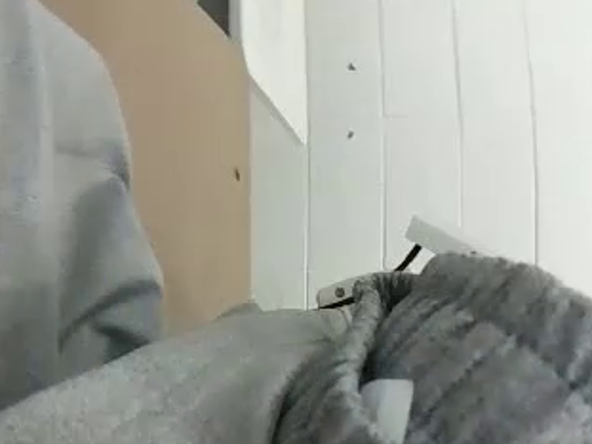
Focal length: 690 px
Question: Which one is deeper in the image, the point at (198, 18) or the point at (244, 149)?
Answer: point at (244, 149)

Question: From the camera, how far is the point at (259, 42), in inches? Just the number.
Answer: 33.8

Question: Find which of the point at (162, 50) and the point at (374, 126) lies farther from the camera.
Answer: point at (374, 126)

